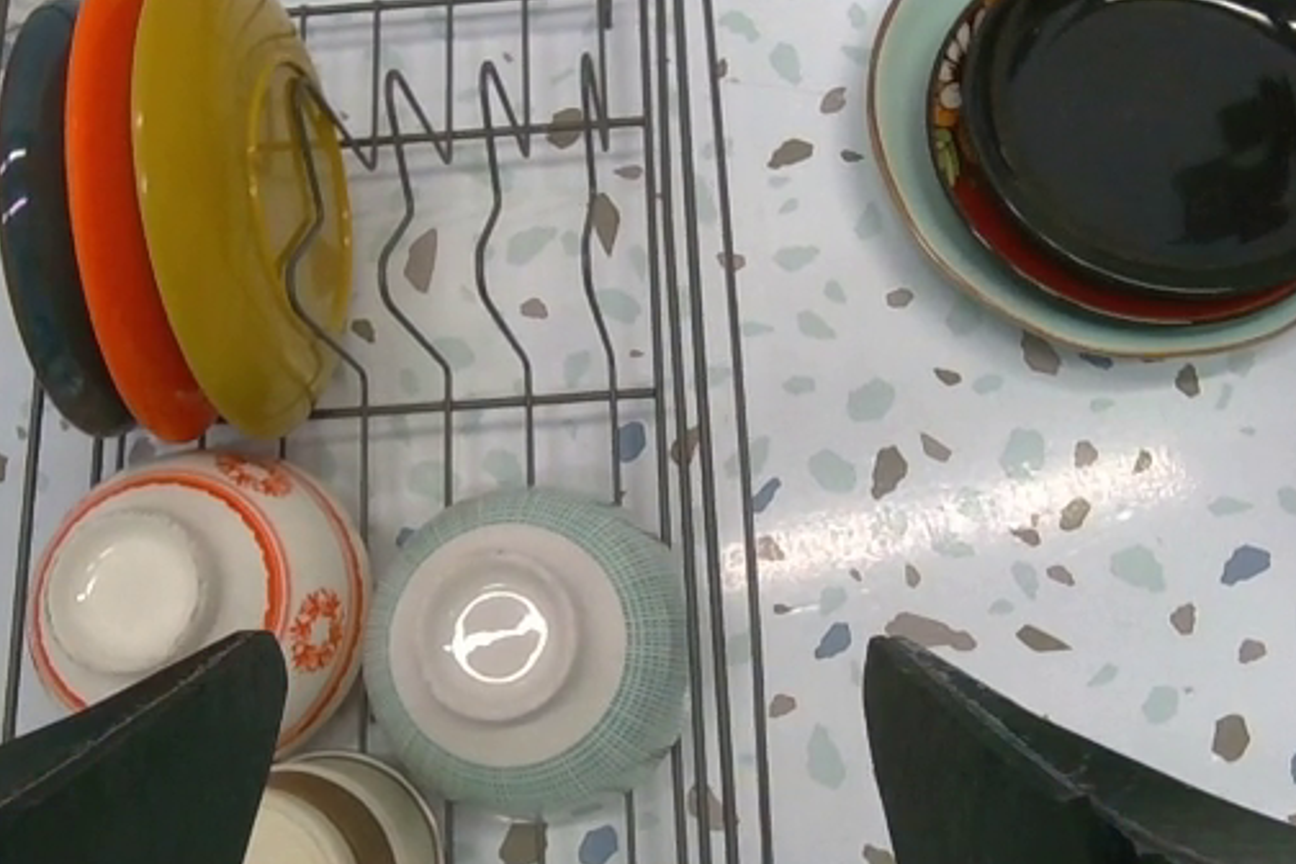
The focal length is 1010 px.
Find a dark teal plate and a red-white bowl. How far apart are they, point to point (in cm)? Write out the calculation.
Dark teal plate: at (32, 225), depth ~ 26.7 cm
Red-white bowl: at (173, 597), depth ~ 28.6 cm
Difference in the image plane ~ 10.6 cm
Depth difference = 28.6 - 26.7 = 1.9 cm
Total distance = sqrt(difference in the image plane**2 + depth difference**2) = sqrt(10.6**2 + 1.9**2) = 10.8 cm
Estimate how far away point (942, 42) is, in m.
0.372
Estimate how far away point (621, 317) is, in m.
0.388
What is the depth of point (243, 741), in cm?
13.2
